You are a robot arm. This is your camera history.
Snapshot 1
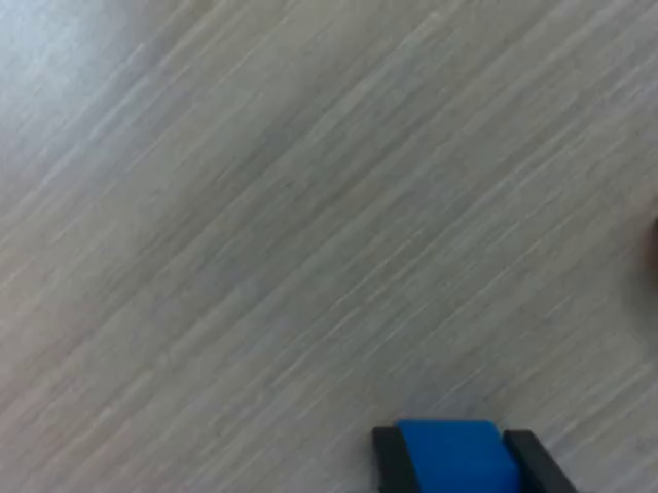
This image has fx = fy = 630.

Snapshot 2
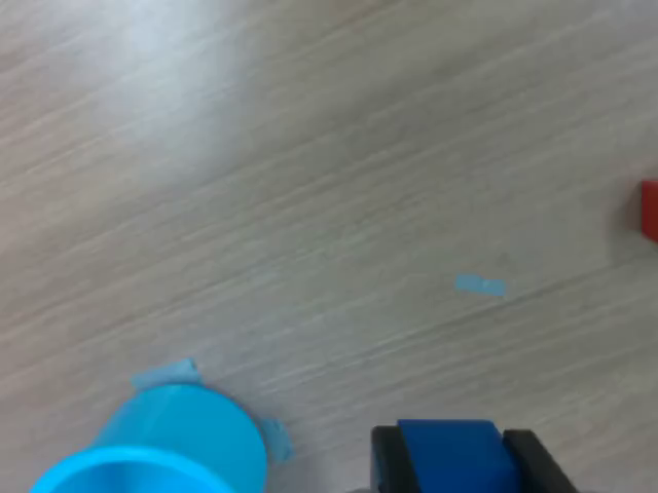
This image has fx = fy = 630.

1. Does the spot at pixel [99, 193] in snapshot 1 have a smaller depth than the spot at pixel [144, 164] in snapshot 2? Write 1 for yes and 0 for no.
1
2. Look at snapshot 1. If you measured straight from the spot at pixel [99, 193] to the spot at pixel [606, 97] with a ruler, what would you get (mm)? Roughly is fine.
128 mm
